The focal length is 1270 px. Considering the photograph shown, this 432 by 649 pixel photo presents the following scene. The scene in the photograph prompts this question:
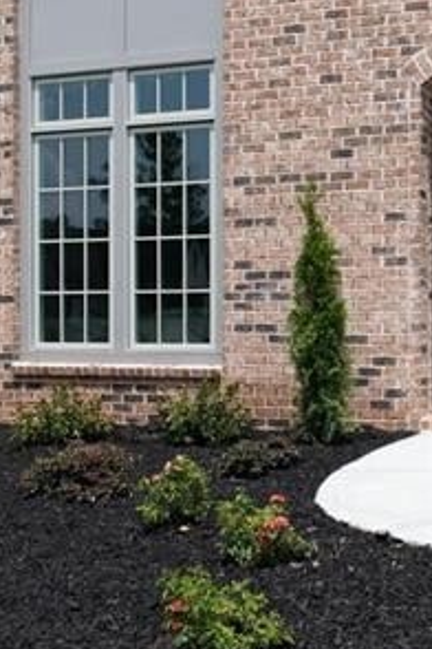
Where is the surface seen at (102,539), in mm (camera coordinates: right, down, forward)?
(-599, 1138, 6892)

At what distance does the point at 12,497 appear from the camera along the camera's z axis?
26.6 feet

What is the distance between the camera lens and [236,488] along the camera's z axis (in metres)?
7.89

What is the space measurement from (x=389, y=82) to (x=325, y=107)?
55 cm

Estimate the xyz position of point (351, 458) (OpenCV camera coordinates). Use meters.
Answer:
(0.94, 0.92, 8.82)

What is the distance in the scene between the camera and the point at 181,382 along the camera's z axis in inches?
413

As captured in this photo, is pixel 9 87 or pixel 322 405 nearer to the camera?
pixel 322 405

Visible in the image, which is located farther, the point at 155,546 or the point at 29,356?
the point at 29,356

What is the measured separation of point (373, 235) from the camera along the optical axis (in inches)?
381

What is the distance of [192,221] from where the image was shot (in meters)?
10.6

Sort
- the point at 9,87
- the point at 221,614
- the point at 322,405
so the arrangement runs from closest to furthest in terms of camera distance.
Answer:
the point at 221,614, the point at 322,405, the point at 9,87

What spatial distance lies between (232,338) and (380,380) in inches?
51.1

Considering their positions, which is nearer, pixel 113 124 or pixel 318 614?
pixel 318 614

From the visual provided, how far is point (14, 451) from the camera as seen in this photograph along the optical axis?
32.4 feet

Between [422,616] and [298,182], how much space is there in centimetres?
523

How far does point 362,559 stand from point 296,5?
17.4ft

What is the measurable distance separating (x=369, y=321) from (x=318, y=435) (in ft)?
3.20

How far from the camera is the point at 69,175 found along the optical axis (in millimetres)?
11084

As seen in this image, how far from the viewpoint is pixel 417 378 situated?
31.7 ft

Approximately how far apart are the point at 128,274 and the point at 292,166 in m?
1.78

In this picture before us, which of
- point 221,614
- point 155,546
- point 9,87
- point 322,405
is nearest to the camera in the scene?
point 221,614

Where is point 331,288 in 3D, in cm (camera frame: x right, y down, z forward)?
(87, -27, 955)

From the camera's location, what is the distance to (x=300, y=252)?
9.74 metres
